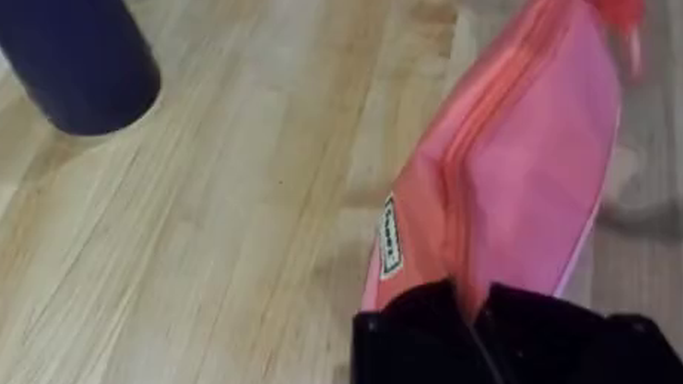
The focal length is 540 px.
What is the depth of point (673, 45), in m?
0.348
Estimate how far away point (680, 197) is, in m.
0.298
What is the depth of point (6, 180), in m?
0.311
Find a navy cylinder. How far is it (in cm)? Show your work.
Position in the image: (58, 20)
Edges: (13, 69), (123, 4)
Span in pixels = √((123 − 13)² + (69 − 4)²) = 128 px
Actual span ≈ 6.7 cm
Depth = focal length × actual span ÷ span in pixels = 540 × 6.7 ÷ 128 = 28.3 cm
